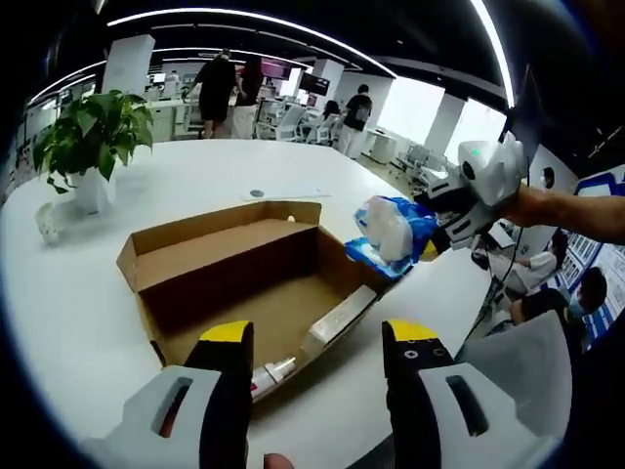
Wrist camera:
Seen from the camera, point 260,275 lies at a depth of 0.30 meters.
Of point 319,140 and point 423,94, the one in front from the camera's view is point 319,140.
The z-distance from the camera to point 478,121 is 3.13 meters.
A straight line from point 478,121 to point 319,140 would be 3.71 meters long.
Point 423,94 lies at a distance from point 324,237 of about 5.79 meters.
As the crow flies, point 260,275 to point 198,107 is 2.94 meters.
The camera is separated from point 415,83 by 4.03 meters.
The z-distance from the camera to point 324,237 is 0.34 meters.
